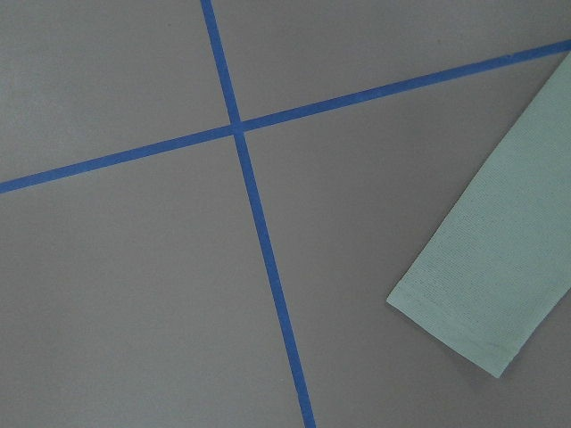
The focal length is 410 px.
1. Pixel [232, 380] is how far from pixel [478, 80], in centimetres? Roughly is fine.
36 cm
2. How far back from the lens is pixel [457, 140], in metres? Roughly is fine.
0.39 m
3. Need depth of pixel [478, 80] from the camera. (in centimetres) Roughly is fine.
39 cm
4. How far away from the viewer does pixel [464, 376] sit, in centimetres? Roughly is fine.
38 cm
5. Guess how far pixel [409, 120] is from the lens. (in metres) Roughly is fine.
0.39 m
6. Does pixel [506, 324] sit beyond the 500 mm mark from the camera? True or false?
False
